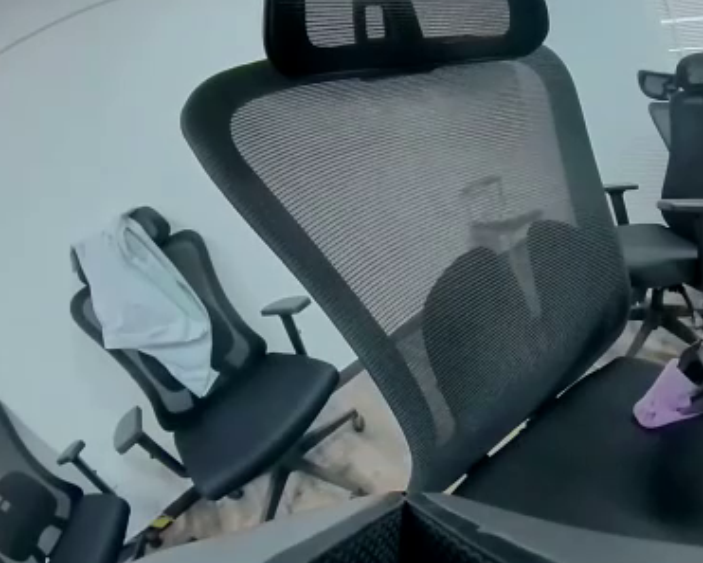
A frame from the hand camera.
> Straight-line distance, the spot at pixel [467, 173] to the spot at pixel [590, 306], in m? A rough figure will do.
0.26 metres
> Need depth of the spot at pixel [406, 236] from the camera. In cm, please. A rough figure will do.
28 centimetres
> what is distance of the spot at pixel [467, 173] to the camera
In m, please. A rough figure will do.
0.30 metres
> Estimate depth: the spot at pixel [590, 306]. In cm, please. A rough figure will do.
32 centimetres
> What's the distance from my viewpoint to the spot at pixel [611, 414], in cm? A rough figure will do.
30 centimetres
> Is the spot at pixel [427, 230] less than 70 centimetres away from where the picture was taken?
yes
